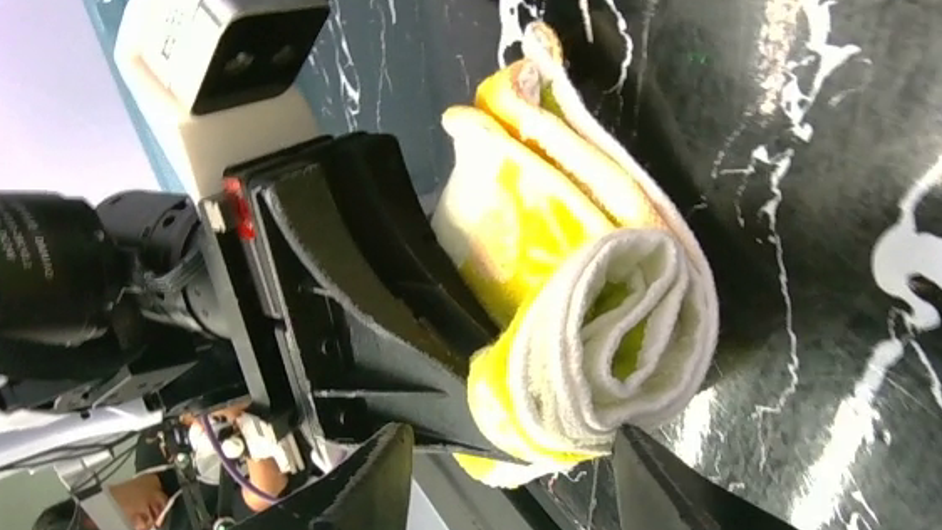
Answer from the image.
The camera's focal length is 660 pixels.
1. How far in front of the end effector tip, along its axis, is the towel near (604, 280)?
2.3 cm
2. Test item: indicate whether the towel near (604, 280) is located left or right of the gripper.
right
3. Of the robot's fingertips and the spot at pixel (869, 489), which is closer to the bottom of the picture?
the spot at pixel (869, 489)
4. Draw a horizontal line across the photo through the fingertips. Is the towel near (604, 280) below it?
no
